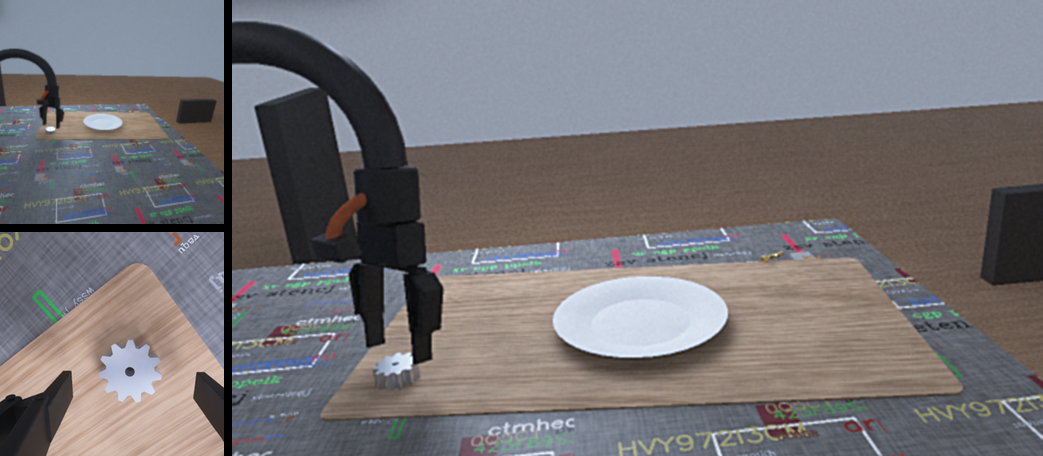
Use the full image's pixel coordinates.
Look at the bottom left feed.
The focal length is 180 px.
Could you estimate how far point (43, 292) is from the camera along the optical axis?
173mm

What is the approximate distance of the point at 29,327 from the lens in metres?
0.178

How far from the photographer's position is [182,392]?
0.160 m

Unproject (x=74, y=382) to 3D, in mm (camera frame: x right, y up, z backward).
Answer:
(-35, -37, -173)

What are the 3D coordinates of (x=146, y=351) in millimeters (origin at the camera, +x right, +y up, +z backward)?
(27, -6, -141)

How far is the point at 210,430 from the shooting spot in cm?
16.0

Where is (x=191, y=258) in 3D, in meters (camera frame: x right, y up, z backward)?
(0.069, 0.073, -0.153)

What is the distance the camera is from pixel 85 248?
0.165 meters

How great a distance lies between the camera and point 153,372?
0.142m

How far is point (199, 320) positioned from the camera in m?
0.156

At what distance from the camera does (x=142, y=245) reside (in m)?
0.158

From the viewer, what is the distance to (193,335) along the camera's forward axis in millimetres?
155
